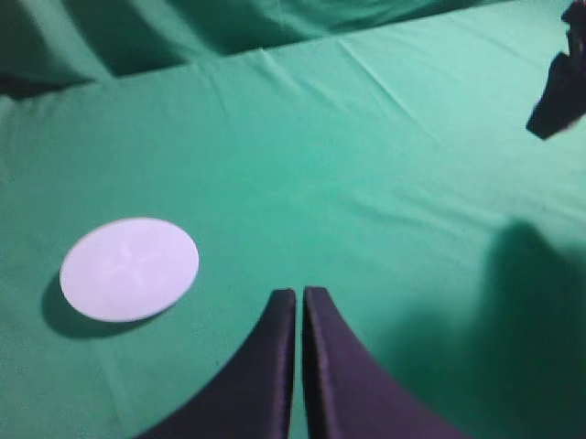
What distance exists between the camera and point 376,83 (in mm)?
651

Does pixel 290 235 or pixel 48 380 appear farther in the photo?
pixel 290 235

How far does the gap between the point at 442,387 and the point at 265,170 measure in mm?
293

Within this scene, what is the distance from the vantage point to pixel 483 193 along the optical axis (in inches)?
18.50

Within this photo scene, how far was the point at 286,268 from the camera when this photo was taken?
413mm

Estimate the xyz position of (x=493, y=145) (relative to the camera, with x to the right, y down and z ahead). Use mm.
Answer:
(233, -68, 526)

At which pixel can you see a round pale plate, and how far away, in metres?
(129, 268), 0.414 metres

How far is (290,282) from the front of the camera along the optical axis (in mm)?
402

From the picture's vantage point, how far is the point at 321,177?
19.86 inches

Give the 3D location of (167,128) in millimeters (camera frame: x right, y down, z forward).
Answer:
(-166, -100, 596)

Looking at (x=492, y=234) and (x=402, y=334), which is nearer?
(x=402, y=334)

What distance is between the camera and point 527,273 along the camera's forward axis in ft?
1.29

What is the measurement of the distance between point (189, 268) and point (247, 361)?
13.63 inches

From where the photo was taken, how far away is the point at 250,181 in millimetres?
507

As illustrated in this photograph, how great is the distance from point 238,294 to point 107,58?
0.50m

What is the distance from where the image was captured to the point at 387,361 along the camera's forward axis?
0.34 metres

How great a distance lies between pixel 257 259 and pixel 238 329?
75 millimetres
